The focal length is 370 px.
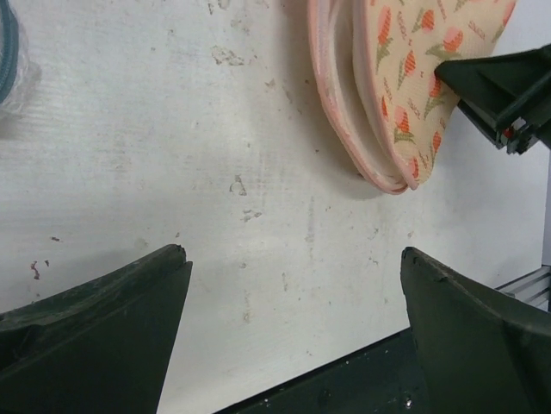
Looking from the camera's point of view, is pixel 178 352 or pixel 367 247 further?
pixel 367 247

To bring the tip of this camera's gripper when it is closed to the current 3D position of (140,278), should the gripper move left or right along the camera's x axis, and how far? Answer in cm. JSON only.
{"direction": "left", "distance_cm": 4.6}

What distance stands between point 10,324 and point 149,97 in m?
0.156

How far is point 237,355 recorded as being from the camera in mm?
251

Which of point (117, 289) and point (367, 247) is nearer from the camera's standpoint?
point (117, 289)

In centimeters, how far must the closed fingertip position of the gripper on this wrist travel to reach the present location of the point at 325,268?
15.2

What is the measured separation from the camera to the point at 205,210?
230mm

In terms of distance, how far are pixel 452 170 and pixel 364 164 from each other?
0.205 m

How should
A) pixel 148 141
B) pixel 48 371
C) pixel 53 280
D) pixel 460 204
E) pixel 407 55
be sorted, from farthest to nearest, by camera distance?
1. pixel 460 204
2. pixel 407 55
3. pixel 148 141
4. pixel 53 280
5. pixel 48 371

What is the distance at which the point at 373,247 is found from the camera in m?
0.331

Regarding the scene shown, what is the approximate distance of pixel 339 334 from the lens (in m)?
0.311

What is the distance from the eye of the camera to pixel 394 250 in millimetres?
351

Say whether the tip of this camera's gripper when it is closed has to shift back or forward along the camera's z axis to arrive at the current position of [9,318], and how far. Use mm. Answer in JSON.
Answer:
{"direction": "back", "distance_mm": 69}

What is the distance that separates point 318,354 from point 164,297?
0.205 m

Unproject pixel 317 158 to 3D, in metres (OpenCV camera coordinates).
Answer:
(0.032, -0.037, 0.281)

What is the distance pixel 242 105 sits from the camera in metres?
0.240

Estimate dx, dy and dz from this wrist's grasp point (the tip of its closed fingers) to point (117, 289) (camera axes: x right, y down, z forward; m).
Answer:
(-0.048, 0.003, -0.050)

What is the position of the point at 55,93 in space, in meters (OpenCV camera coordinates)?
(-0.101, -0.052, 0.180)

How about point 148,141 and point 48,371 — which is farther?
point 148,141

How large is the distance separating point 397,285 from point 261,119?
0.710 ft

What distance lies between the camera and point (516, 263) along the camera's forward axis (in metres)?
0.549

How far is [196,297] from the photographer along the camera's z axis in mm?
230

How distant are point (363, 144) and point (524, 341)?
21.0cm

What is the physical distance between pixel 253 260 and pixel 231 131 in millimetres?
86

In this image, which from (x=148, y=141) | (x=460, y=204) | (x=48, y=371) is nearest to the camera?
(x=48, y=371)

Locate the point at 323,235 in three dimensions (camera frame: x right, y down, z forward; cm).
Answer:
(3.8, 2.2, 29.1)

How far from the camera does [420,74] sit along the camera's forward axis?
0.295m
